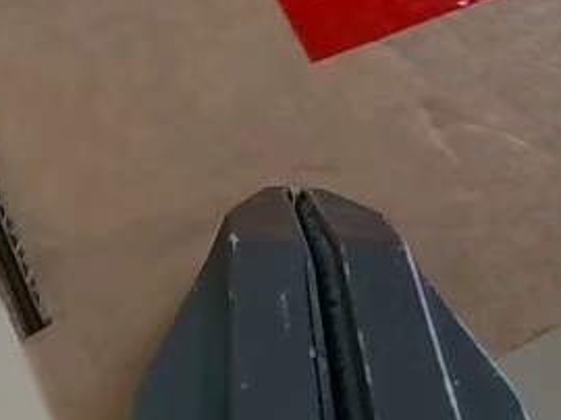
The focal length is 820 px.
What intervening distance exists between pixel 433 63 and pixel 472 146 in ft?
0.043

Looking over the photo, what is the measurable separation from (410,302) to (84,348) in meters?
0.043

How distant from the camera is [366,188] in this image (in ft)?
0.347

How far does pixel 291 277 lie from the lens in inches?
2.79

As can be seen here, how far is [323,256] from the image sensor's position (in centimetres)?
7.6

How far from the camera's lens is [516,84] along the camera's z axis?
111 millimetres

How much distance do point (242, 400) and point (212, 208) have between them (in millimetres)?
45

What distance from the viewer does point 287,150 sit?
10.6 centimetres

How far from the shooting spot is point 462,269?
0.101m

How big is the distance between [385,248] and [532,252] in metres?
0.033

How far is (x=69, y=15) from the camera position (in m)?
0.110

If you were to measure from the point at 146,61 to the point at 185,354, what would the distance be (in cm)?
5.3

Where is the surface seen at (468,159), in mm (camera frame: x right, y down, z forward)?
(24, -7, 107)

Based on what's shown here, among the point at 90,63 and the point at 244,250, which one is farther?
the point at 90,63

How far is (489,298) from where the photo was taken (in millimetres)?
99

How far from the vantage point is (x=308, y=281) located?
7.1 centimetres

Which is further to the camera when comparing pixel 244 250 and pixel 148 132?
pixel 148 132

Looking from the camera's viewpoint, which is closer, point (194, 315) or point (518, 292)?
point (194, 315)

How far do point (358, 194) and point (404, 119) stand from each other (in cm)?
1.2

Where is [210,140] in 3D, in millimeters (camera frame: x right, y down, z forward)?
(-9, -9, 106)

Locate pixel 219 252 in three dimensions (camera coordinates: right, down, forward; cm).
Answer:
(-0.6, 0.4, 7.6)
